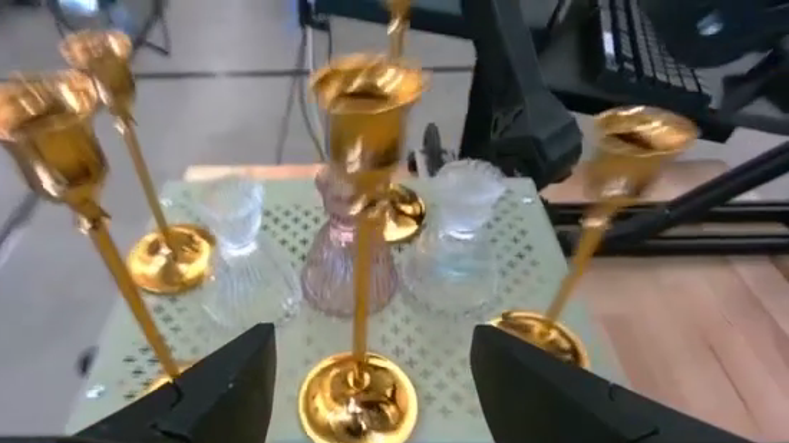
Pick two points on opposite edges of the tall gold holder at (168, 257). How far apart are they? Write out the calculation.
Real size ≈ 16.5 cm
Edge pixels: (101, 32), (183, 292)
Size in the image = √((183 − 101)² + (292 − 32)²) = 273 px
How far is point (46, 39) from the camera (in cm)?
294.1
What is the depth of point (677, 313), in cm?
48.4
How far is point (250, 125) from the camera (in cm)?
228.2
